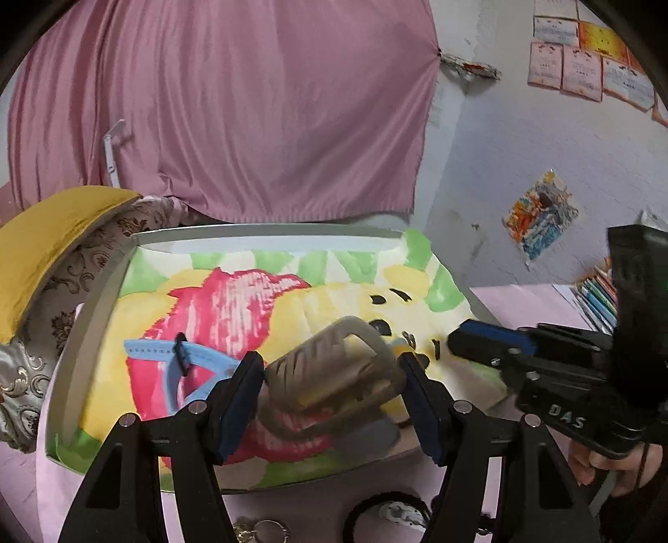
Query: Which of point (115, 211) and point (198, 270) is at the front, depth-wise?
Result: point (198, 270)
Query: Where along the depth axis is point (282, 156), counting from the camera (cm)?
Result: 104.1
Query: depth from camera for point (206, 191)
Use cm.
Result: 108.0
